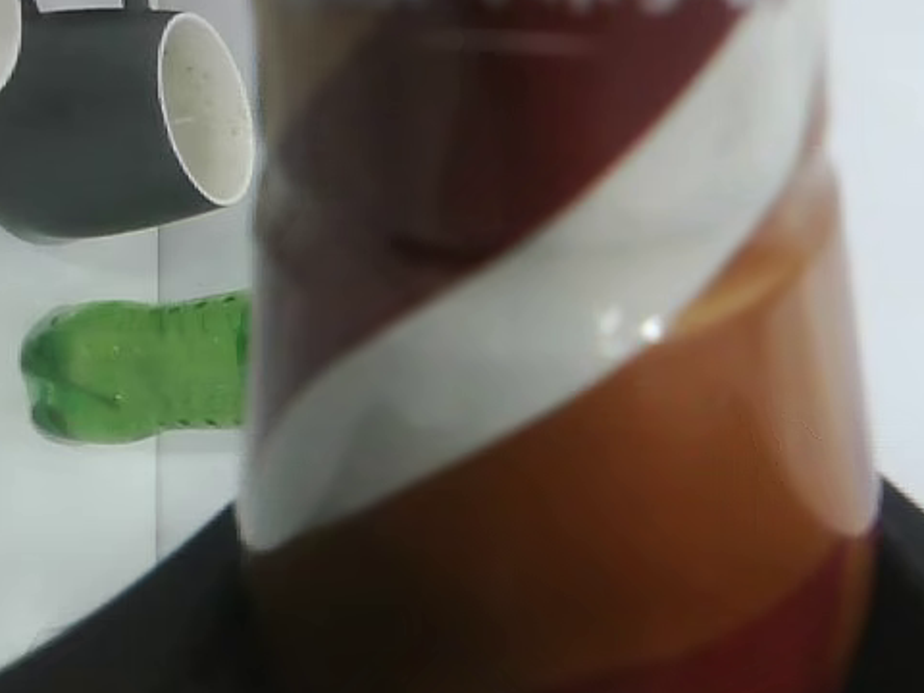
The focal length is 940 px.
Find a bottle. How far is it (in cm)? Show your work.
Position in the image: (116, 370)
Edges: (132, 303), (141, 438)
Size in the image = √((141 − 132)² + (438 − 303)²) = 135 px
Real size ≈ 5.6 cm
Distance = focal length × real size ÷ size in the image = 940 × 5.6 ÷ 135 = 39.0 cm
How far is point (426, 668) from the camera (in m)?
0.071
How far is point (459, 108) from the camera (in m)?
0.066
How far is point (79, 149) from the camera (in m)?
0.350
